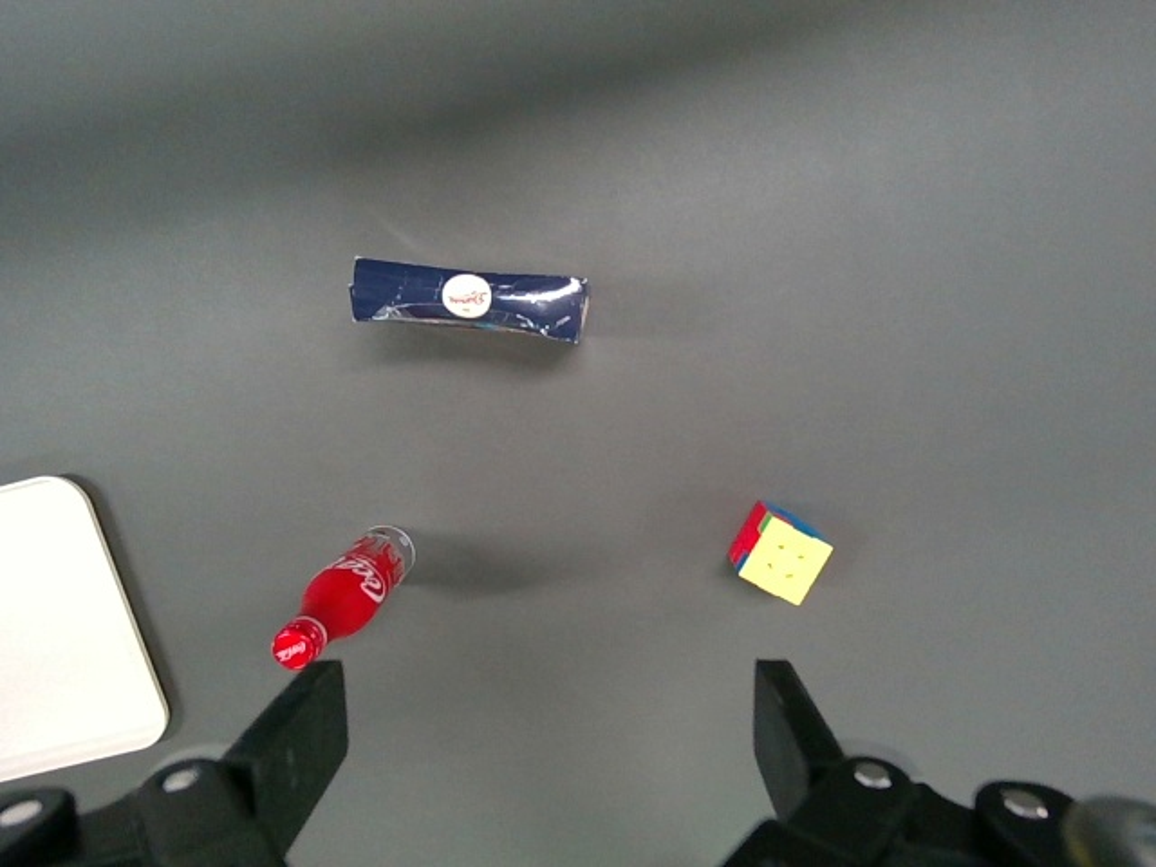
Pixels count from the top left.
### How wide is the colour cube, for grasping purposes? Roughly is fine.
The estimated width of the colour cube is 7 cm.

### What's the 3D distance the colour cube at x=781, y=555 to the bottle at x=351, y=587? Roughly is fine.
A string stretched from the colour cube at x=781, y=555 to the bottle at x=351, y=587 would measure 33 cm.

